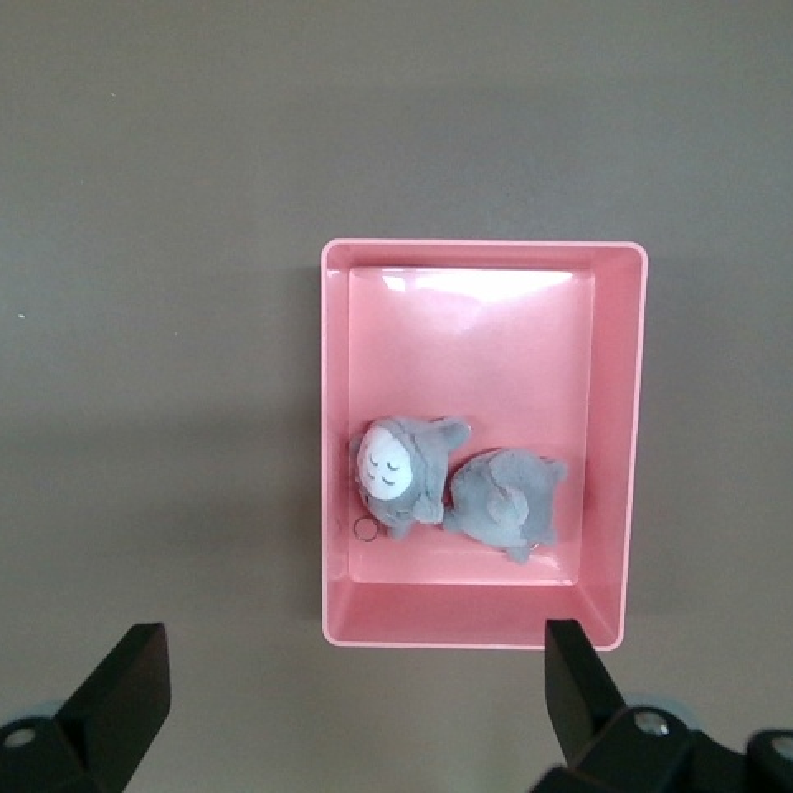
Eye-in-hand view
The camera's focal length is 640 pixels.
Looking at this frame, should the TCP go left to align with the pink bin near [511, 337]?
no
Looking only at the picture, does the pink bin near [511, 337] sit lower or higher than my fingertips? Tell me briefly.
The pink bin near [511, 337] is higher in the picture.
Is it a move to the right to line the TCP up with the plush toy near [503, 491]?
yes
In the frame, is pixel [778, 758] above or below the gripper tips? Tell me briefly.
In the frame, pixel [778, 758] is below the gripper tips.
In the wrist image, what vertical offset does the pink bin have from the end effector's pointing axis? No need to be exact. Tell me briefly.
Should be 0.07 m up.
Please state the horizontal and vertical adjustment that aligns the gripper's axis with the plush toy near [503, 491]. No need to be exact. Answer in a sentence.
Move 0.10 m right and 0.06 m down.
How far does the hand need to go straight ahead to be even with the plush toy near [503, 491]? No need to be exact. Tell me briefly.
Estimated 0.35 m.
